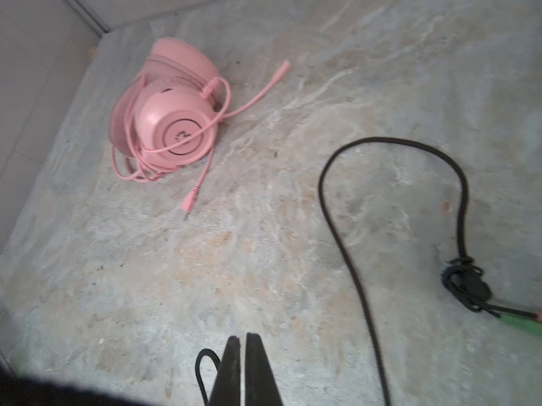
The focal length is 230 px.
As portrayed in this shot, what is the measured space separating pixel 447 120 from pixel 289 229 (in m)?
0.18

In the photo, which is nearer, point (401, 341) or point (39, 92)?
point (401, 341)

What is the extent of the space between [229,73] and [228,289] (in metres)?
0.31

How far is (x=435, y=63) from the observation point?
0.882ft

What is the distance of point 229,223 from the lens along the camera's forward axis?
0.937ft

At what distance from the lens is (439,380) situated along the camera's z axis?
0.18 m

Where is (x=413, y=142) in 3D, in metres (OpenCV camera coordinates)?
(0.138, -0.054, 0.248)

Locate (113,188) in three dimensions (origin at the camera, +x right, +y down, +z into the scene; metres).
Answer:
(-0.284, -0.025, 0.383)

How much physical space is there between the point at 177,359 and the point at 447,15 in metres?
0.47

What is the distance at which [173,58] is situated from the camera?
27.3 cm

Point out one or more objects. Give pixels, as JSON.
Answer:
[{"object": "black cable", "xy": [464, 280]}]

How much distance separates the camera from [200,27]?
438 mm

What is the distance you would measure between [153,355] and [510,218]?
37.9 centimetres

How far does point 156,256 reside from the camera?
1.002 ft

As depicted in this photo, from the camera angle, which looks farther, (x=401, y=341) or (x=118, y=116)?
(x=118, y=116)

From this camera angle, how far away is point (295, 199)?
0.27 m

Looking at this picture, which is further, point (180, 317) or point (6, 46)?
point (6, 46)

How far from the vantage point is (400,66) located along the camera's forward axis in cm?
28.0
